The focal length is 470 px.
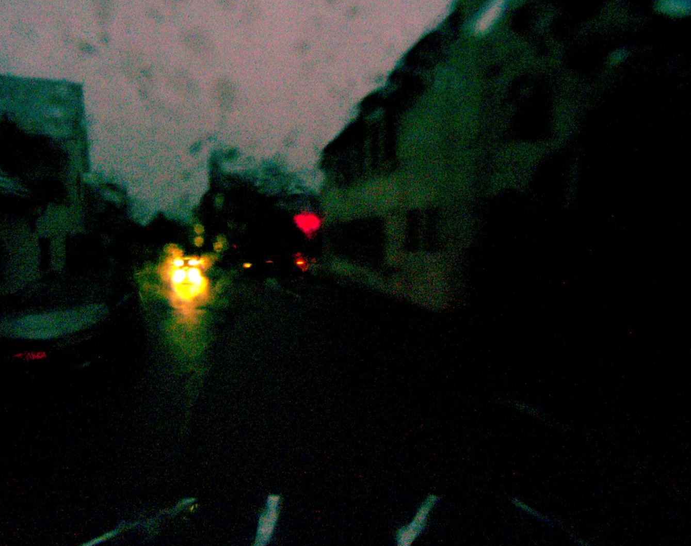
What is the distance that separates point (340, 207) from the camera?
21.6 meters

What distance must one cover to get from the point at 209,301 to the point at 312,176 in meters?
6.47

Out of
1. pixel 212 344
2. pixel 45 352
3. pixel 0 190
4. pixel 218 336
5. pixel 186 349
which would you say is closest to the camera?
pixel 45 352

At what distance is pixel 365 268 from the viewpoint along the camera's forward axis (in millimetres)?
17288

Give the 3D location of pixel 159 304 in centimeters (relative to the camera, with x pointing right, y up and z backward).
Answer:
(-711, -123, -1727)

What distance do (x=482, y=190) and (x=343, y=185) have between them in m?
13.2

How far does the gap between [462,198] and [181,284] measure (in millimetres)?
22373

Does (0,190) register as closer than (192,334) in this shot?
No

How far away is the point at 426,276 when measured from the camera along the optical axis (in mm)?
11448

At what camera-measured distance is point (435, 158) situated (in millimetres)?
10725

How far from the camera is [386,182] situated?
14373mm

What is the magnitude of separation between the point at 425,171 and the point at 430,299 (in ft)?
9.86

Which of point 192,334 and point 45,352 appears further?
point 192,334

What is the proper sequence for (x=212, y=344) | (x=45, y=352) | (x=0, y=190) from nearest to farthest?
1. (x=45, y=352)
2. (x=212, y=344)
3. (x=0, y=190)

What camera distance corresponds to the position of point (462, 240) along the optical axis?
403 inches

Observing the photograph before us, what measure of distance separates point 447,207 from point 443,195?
0.32 meters

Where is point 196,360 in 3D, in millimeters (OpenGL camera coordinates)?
(-2507, -1491, -7707)

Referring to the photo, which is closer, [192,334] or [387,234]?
[192,334]

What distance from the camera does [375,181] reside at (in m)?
15.6

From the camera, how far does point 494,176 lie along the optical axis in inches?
402

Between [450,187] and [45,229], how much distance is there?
13626 millimetres

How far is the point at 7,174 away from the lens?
43.9 feet

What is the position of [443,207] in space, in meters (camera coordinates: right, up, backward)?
(2.05, 1.40, -10.44)
